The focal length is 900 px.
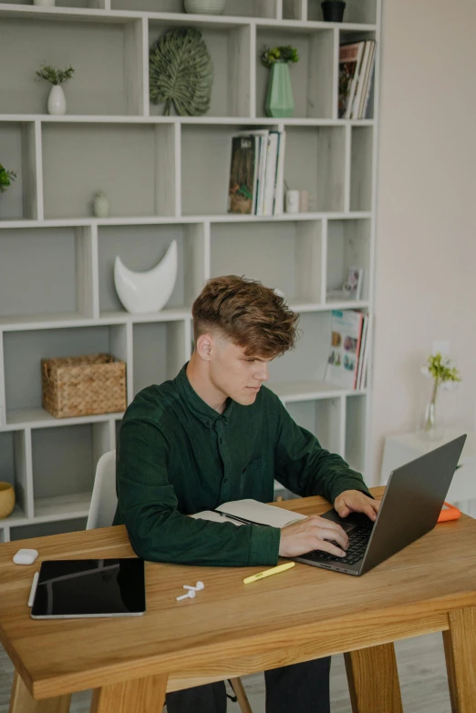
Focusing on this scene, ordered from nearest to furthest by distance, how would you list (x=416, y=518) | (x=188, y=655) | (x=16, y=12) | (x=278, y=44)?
(x=188, y=655) → (x=416, y=518) → (x=16, y=12) → (x=278, y=44)

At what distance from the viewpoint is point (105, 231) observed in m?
3.42

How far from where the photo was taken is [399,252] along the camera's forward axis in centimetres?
368

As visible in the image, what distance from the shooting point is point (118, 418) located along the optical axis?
10.9 feet

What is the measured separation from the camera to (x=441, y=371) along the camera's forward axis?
11.8 feet

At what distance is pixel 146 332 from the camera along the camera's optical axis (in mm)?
3574

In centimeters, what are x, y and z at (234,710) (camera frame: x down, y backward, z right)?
(101, -255, -1)

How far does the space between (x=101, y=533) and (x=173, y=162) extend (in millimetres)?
1743

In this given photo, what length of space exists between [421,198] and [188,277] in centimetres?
102

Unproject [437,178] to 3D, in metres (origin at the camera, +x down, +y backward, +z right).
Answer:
(-0.73, -3.70, 0.82)

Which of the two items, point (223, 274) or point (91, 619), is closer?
point (91, 619)

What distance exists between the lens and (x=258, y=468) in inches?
89.1

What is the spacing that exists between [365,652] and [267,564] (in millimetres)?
521

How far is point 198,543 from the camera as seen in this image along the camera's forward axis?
1.73 m

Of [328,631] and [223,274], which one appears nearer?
[328,631]

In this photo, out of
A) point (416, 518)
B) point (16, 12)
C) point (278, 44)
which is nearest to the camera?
point (416, 518)

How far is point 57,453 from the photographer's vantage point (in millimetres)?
3527

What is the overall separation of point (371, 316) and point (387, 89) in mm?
900

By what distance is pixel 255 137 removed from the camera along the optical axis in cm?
336

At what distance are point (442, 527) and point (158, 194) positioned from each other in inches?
76.3

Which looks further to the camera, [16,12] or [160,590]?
[16,12]

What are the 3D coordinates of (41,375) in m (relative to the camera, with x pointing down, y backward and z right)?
(0.07, -3.42, -0.75)

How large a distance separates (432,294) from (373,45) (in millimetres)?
1040
